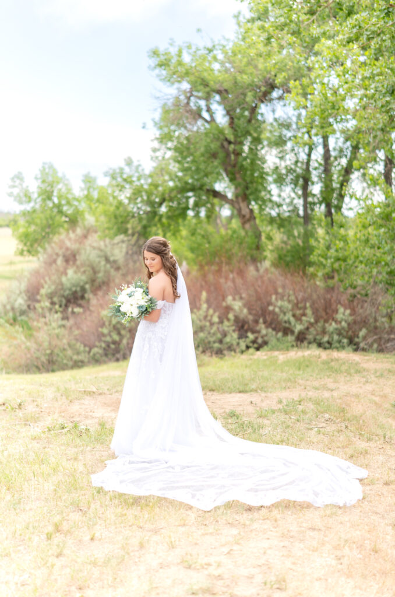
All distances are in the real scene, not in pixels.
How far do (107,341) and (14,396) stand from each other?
788cm

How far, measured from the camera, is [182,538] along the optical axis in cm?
430

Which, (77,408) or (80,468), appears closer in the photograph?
(80,468)

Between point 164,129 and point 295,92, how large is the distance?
40.1 ft

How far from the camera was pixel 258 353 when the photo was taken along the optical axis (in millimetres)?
14008

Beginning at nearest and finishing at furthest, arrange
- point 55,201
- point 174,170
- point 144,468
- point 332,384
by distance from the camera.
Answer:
point 144,468
point 332,384
point 174,170
point 55,201

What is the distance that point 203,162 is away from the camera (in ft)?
76.5

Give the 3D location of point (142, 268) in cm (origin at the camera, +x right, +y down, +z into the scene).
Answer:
(-212, -115, 2189)

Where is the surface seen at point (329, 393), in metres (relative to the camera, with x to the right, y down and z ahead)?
(2.20, 1.59, 9.49)

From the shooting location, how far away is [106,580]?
376 centimetres

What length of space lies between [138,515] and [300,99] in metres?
10.5

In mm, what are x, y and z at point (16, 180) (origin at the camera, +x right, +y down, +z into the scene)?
(-15064, -9793, 47219)

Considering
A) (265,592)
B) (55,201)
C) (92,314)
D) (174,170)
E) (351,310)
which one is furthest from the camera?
(55,201)

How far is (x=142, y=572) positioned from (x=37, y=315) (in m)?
19.0

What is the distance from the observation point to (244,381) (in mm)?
10523

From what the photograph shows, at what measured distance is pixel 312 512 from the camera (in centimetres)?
476

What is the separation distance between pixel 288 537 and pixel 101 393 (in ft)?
19.9

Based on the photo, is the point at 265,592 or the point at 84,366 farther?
the point at 84,366

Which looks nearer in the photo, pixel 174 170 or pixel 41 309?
pixel 41 309

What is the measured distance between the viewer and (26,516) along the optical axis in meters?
4.74

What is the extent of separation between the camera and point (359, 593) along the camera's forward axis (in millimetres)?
3645

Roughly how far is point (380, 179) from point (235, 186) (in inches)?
452

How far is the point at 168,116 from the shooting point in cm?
2298
